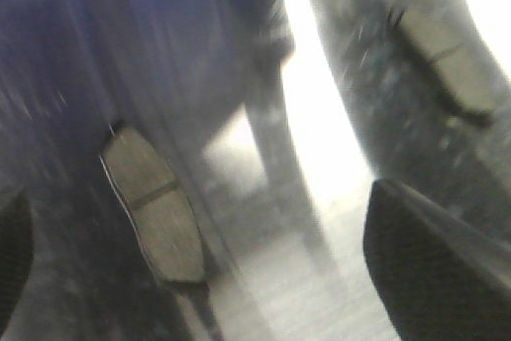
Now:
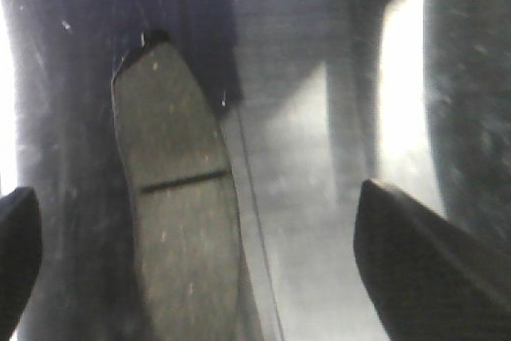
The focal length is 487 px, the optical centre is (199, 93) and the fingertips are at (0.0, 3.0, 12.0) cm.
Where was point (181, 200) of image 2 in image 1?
[157, 204]
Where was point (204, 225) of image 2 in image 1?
[173, 214]
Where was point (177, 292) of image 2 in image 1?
[168, 250]
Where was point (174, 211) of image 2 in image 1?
[155, 211]
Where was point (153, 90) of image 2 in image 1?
[126, 154]
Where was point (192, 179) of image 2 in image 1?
[160, 192]
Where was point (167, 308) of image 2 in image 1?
[165, 260]
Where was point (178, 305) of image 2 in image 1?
[171, 257]
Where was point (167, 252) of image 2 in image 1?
[157, 232]
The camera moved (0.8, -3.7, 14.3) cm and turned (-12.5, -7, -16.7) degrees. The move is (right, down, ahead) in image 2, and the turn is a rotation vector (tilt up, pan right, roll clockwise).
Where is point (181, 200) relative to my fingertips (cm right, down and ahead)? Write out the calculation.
Same point in image 1: (157, 204)
Lens distortion: small
With the camera's turn undone = (157, 204) rotated by (12.5, 7, 16.7) degrees = (202, 89)
Parallax in y = 89 - 200 = -111 px
Pixels from centre = 89 - 93 = -4 px
Depth = (focal length * move down - pixels from centre * move ahead) / parallax = (487 * (-3.7) - (-4) * 14.3) / (-111) = (-1801.9 - (-57.2)) / (-111) = -1744.7 / (-111) = 15.7 cm
Right of the camera = (x - centre x) * depth / focal length = (181 - 199) * 15.7 / 487 = -0.6 cm
Down from the camera = (y - centre y) * depth / focal length = (200 - 93) * 15.7 / 487 = 3.4 cm
Offset = (right, down, depth) - fingertips = (-0.6, 3.4, 15.7) - (0.0, 3.0, 12.0) = (-0.6, 0.4, 3.7) cm
Between the fingers? no
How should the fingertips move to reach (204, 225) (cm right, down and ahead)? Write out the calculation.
Same point in image 1: (173, 214)
Lens distortion: small
With the camera's turn undone = (173, 214) rotated by (12.5, 7, 16.7) degrees = (214, 103)
Parallax in y = 103 - 225 = -122 px
Pixels from centre = 103 - 93 = 10 px
Depth = (focal length * move down - pixels from centre * move ahead) / parallax = (487 * (-3.7) - 10 * 14.3) / (-122) = (-1801.9 - 143) / (-122) = -1944.9 / (-122) = 15.9 cm
Right of the camera = (x - centre x) * depth / focal length = (204 - 199) * 15.9 / 487 = 0.2 cm
Down from the camera = (y - centre y) * depth / focal length = (225 - 93) * 15.9 / 487 = 4.3 cm
Offset = (right, down, depth) - fingertips = (0.2, 4.3, 15.9) - (0.0, 3.0, 12.0) = (0.2, 1.3, 3.9) cm
Between the fingers? no
